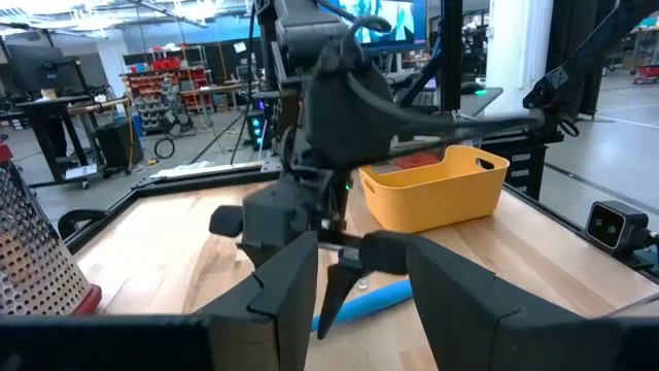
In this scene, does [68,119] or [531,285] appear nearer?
[531,285]

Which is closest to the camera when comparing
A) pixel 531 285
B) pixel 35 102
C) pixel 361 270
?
pixel 361 270

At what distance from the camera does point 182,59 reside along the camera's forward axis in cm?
398.8

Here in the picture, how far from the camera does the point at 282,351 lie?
6.4 cm

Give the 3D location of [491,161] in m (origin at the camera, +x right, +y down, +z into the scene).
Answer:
(0.245, -0.042, 0.511)

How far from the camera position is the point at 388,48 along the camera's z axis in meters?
1.024

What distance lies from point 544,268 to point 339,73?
0.342 meters

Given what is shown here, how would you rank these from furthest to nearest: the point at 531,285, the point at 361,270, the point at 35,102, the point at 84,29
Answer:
the point at 84,29, the point at 35,102, the point at 531,285, the point at 361,270

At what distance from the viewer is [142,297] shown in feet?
1.369

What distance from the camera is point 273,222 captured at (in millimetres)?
242

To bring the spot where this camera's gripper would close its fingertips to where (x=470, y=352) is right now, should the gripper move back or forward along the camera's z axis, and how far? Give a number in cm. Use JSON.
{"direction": "back", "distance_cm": 4.2}

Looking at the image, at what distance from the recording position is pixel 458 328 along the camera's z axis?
7.2 centimetres

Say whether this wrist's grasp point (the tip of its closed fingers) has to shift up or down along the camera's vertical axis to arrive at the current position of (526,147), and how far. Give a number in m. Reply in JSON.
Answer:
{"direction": "up", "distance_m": 0.119}

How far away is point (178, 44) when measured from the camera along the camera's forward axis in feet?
13.151

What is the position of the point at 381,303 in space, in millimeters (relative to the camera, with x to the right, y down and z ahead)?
(52, 122, 353)

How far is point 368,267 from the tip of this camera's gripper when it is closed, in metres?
0.169

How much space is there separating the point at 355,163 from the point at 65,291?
35.3 cm

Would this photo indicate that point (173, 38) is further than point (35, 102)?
Yes

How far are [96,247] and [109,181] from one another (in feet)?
10.297

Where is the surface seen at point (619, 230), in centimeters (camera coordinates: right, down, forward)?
(32.8, 4.8, 37.7)

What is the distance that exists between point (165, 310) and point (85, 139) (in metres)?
4.032

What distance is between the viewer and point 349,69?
0.222 metres

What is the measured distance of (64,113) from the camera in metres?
3.035

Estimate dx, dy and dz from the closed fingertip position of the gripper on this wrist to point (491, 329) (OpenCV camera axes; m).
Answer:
(0.019, 0.006, -0.050)

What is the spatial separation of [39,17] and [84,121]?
141.6cm

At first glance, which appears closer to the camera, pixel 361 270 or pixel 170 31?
pixel 361 270

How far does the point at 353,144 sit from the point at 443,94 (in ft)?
1.984
